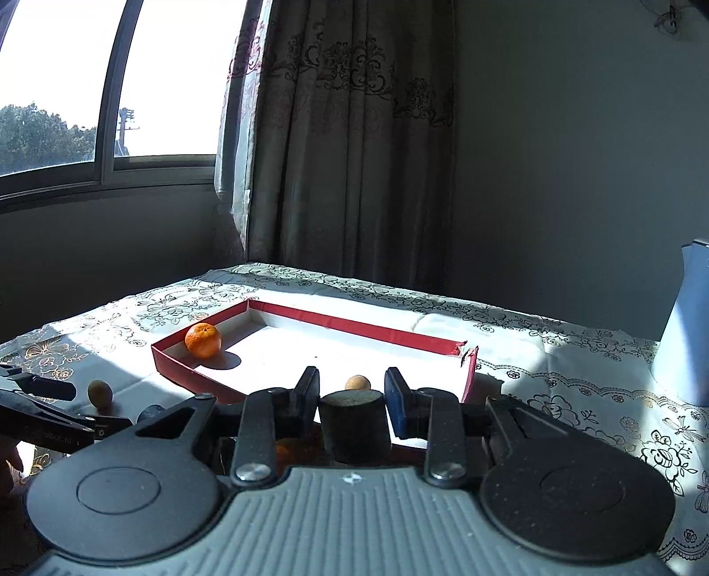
- the tray at pixel (309, 316) depth: 0.444 m
- range to the spot at (605, 180): 0.859 m
- camera depth of the spot at (581, 301): 0.999 m
